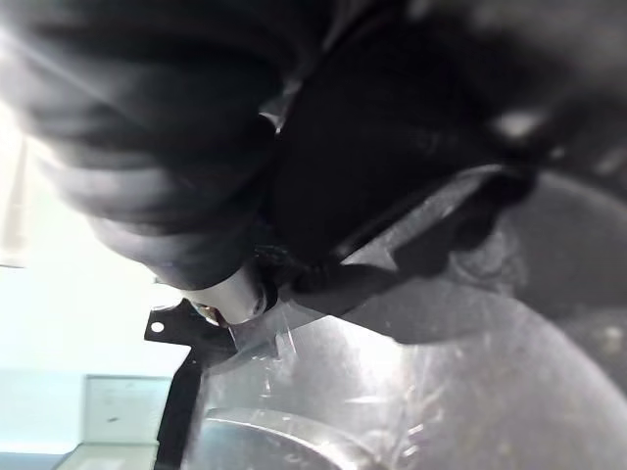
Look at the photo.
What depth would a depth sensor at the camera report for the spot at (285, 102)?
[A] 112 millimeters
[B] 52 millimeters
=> [A]
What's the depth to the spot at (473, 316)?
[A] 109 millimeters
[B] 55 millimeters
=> [A]
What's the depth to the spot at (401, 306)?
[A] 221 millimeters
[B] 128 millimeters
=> [B]
